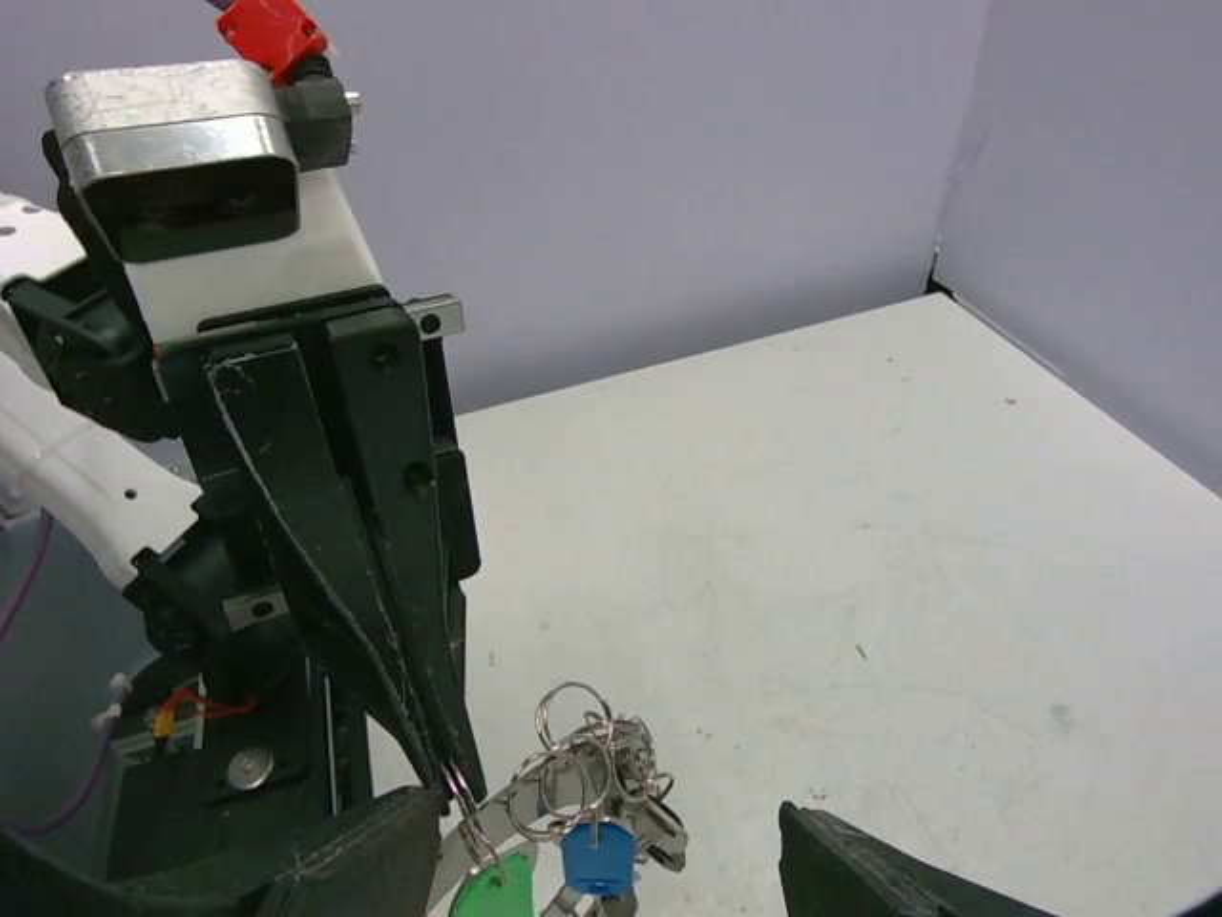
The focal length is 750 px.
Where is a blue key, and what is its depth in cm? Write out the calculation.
Location: (600, 864)
Edge pixels: (564, 858), (634, 858)
Size in the image = 634 − 564 = 70 px
Real size ≈ 1.8 cm
Depth = focal length × real size / size in the image = 750 × 1.8 / 70 = 19.3 cm
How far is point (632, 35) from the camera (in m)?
0.632
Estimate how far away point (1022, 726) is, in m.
0.474
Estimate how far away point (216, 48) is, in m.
0.540
